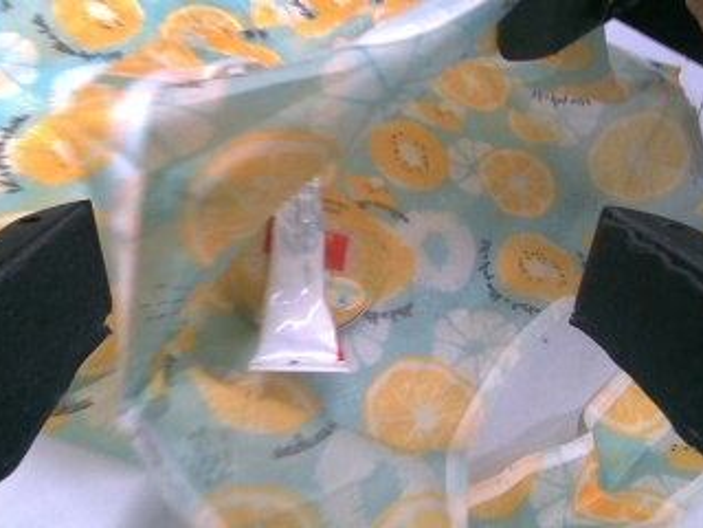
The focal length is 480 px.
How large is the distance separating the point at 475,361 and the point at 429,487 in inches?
3.20

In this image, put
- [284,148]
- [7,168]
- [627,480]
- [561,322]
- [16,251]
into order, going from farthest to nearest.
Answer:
[561,322]
[627,480]
[7,168]
[284,148]
[16,251]

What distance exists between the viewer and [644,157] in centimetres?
27.3

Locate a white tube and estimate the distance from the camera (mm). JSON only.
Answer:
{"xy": [302, 291], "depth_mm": 179}

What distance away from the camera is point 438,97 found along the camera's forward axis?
300 millimetres

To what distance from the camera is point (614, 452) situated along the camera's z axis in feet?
0.76

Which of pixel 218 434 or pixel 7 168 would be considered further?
pixel 7 168

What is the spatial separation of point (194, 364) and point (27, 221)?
0.09 m

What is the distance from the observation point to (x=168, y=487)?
137mm

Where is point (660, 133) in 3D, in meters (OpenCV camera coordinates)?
(0.163, -0.070, 0.267)

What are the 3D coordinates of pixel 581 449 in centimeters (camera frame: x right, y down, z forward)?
(10.4, 8.5, 22.7)

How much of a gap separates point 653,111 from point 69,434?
316 millimetres

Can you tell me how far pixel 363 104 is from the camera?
11.8 cm

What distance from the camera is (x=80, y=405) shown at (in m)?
0.16

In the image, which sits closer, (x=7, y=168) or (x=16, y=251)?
(x=16, y=251)

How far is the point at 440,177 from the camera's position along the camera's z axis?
0.27 metres

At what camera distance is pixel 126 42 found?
9.92 inches

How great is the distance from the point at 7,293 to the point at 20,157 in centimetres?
18.8
